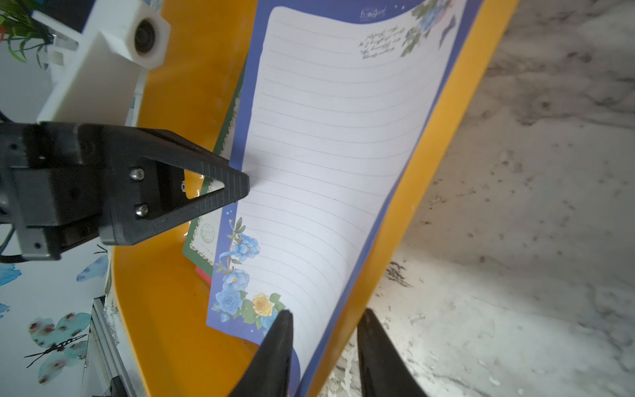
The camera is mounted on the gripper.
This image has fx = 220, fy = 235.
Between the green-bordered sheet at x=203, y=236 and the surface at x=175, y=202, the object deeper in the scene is the green-bordered sheet at x=203, y=236.
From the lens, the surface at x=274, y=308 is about 16.4cm away.
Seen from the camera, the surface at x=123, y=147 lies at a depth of 11.5cm.
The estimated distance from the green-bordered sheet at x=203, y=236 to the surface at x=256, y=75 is 15.9cm.
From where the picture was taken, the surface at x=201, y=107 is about 22.0cm away.
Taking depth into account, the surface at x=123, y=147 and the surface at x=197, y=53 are 12.9cm apart.
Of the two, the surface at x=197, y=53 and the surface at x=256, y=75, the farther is the surface at x=197, y=53.
